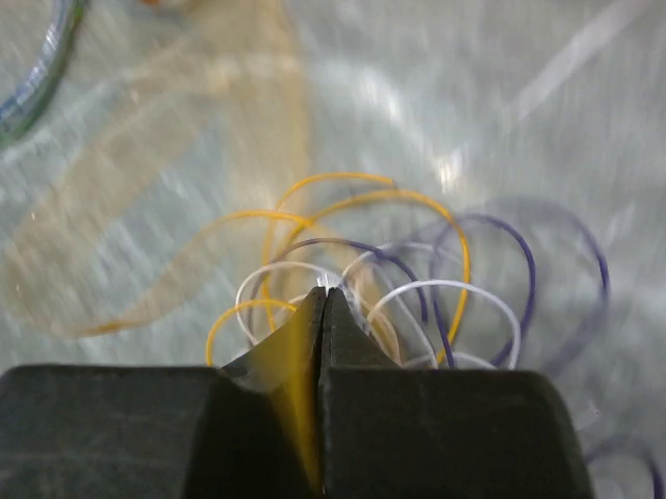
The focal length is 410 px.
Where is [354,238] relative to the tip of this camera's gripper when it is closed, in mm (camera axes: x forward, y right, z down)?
(19, 11, -22)

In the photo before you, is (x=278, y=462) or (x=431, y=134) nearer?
(x=278, y=462)

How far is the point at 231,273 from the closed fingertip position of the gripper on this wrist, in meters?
0.06

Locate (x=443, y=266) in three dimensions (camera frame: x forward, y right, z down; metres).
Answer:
(0.154, 0.039, 0.007)

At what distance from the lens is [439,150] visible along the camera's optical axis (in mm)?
157

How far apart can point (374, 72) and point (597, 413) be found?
0.15m

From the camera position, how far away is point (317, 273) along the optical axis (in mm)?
173

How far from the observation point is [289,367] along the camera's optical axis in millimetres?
79

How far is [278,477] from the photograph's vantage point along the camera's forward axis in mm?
60

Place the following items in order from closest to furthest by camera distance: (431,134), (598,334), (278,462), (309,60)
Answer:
1. (278,462)
2. (598,334)
3. (431,134)
4. (309,60)

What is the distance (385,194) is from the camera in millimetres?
164

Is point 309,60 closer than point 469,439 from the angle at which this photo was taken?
No

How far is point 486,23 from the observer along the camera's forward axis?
15.3 cm

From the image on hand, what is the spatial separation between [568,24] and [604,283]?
0.301 feet

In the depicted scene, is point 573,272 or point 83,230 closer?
point 573,272

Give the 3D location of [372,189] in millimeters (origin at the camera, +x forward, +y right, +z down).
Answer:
(166, 13, -23)

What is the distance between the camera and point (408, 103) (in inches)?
6.40

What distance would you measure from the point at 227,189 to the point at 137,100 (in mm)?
78

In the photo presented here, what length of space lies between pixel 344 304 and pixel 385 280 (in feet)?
0.13

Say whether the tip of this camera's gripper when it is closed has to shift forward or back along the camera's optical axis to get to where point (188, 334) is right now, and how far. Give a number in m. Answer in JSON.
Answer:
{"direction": "forward", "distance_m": 0.046}

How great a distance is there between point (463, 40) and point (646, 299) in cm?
11.3

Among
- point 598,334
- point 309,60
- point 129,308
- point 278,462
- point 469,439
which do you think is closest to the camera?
point 469,439

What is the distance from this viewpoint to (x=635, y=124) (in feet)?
0.44

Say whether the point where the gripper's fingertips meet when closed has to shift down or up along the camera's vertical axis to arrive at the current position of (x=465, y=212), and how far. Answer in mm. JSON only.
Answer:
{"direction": "up", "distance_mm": 31}

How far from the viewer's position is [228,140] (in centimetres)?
19.3

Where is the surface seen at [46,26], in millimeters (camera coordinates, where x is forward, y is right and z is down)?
(246, -179, -134)
